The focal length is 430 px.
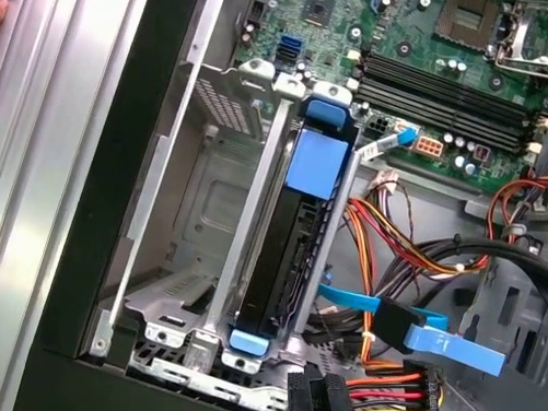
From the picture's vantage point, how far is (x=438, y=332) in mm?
140

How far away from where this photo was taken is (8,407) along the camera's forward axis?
34.9 centimetres

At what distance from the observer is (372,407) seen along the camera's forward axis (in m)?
0.17

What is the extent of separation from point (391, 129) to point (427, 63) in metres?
0.06

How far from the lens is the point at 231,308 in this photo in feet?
0.65

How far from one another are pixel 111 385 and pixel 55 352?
0.03 meters

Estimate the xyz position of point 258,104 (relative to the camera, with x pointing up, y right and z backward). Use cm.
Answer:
(5.5, -0.8, -23.8)

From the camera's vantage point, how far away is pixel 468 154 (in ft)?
1.08

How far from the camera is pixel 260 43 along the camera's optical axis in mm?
335

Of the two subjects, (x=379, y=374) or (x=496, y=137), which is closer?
(x=379, y=374)

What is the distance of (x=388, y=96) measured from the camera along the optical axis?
326mm

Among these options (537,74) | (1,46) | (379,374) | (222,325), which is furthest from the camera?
(1,46)

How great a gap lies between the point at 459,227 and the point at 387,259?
2.53 inches

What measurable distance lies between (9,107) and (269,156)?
0.27m

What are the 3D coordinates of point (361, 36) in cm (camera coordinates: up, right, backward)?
(12.9, 6.7, -33.4)

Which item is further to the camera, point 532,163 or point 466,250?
point 532,163

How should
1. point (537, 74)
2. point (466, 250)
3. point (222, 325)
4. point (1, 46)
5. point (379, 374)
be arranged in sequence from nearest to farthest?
point (379, 374) < point (222, 325) < point (466, 250) < point (537, 74) < point (1, 46)

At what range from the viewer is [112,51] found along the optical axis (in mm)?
357

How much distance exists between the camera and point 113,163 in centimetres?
17.5

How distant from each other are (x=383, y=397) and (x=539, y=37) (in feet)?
1.02

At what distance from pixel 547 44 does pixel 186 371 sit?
0.35 m

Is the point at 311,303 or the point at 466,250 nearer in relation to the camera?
the point at 311,303

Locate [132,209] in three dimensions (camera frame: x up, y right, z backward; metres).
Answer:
(-0.002, -0.057, -0.178)
